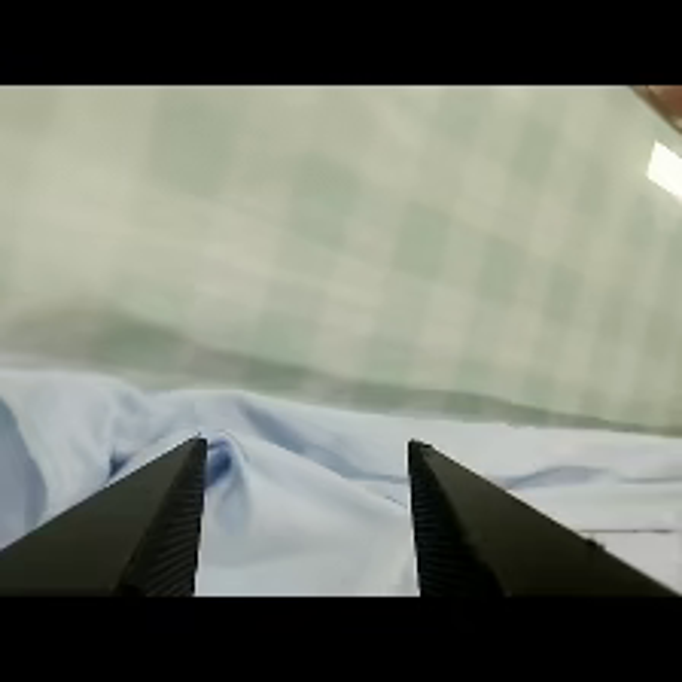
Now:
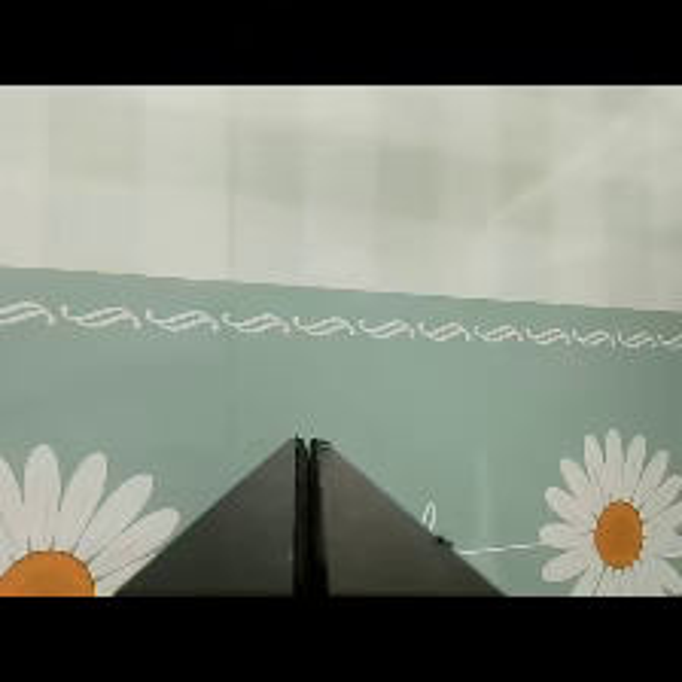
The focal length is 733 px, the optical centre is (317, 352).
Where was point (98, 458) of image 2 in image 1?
out of view
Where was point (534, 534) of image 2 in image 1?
out of view
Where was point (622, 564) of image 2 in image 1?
out of view
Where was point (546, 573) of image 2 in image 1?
out of view
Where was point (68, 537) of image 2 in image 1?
out of view
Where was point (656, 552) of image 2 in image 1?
out of view
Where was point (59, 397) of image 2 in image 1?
out of view
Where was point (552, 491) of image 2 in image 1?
out of view
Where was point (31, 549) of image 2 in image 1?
out of view
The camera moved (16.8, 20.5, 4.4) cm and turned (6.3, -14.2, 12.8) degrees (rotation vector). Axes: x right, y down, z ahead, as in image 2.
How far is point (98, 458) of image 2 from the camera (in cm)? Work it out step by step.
In image 1: out of view, so can't triangulate
Estimated depth ≈ 29.8 cm
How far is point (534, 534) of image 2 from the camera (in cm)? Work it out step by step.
In image 1: out of view, so can't triangulate
Estimated depth ≈ 39.5 cm
